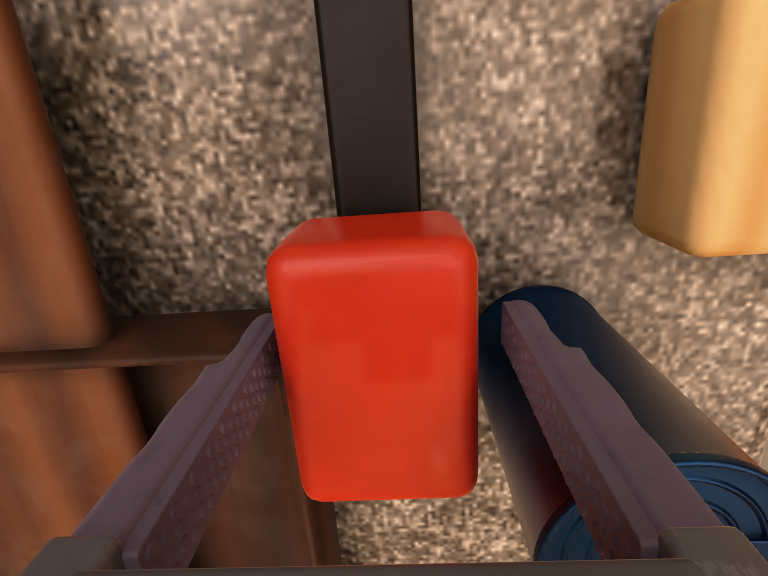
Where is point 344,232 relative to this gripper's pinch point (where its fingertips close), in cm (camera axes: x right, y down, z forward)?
(-1.5, -3.1, -3.7)

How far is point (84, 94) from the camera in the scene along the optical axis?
0.627ft

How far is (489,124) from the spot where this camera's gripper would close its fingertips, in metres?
0.097

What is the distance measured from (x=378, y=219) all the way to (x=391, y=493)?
0.089 m

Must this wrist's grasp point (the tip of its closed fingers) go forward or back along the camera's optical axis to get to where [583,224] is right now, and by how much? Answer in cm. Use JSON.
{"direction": "forward", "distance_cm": 3.6}

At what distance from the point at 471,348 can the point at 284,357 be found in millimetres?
54

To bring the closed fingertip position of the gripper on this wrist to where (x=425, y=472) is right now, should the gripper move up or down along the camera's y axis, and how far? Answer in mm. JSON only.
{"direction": "down", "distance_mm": 43}

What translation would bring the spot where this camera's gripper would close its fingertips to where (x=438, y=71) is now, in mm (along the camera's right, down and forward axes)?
(19, -104, 16)

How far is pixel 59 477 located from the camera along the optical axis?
0.213m

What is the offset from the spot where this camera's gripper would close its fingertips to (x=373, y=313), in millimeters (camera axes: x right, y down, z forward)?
(-6, -8, -46)

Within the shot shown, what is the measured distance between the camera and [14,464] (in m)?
0.211

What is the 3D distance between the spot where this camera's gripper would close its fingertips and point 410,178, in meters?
0.059

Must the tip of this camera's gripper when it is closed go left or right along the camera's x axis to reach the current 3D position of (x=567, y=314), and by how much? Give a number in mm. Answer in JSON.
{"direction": "right", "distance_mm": 72}

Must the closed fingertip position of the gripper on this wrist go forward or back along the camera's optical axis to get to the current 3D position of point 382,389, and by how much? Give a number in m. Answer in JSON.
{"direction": "back", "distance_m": 0.038}

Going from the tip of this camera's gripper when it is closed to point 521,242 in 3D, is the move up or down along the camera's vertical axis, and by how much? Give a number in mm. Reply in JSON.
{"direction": "up", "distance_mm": 36}

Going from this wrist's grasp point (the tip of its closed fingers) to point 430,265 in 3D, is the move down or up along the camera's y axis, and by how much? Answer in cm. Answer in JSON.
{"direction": "up", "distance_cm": 2.1}

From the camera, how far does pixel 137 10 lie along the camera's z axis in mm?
179

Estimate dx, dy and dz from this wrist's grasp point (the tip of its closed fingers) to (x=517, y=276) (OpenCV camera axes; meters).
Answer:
(0.060, -0.020, 0.045)

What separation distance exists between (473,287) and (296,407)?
0.064 metres

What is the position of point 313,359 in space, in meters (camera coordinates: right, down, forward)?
(-0.020, 0.020, 0.127)
